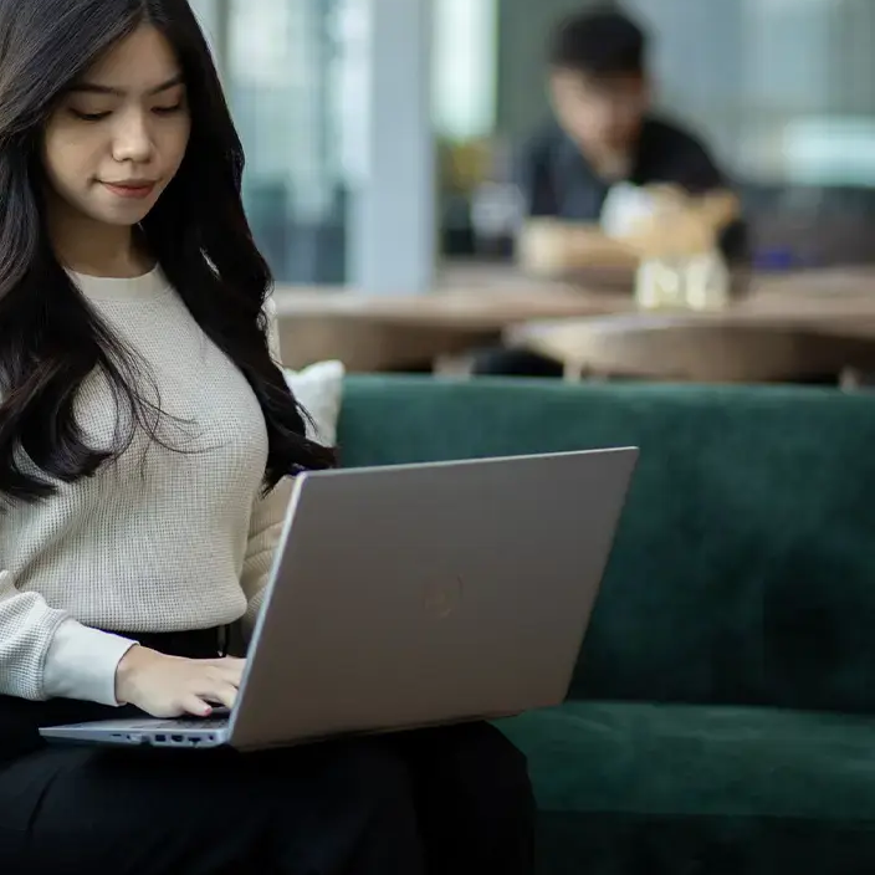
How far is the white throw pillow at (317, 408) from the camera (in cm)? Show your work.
Opposite edges: (326, 360), (326, 447)
Physical size ≈ 11.2 cm
Apparent size = 447 - 360 = 87 px
Focal length ≈ 4180 px
Distance = focal length * physical size / apparent size = 4180 * 11.2 / 87 = 538.1 cm
